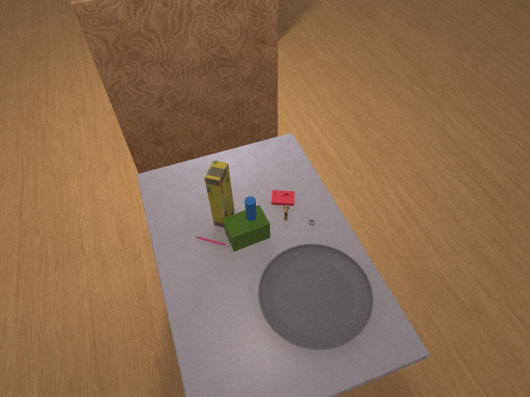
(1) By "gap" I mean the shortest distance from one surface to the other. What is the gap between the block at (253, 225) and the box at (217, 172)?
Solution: about 0.9 cm
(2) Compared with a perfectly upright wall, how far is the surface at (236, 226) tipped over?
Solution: about 90°
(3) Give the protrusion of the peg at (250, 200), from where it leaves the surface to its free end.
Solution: about 6.8 cm
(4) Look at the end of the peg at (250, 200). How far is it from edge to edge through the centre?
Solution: about 2.9 cm
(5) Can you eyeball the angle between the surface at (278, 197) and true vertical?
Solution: about 89°
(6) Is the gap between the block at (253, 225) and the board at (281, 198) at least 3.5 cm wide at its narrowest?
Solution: yep
